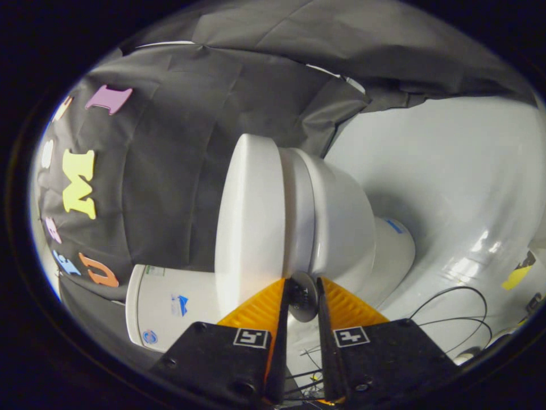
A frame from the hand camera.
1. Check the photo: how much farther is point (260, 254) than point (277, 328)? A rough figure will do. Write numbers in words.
three inches
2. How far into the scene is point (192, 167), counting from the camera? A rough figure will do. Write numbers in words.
thirty-three inches
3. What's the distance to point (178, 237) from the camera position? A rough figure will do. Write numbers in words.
thirty-seven inches
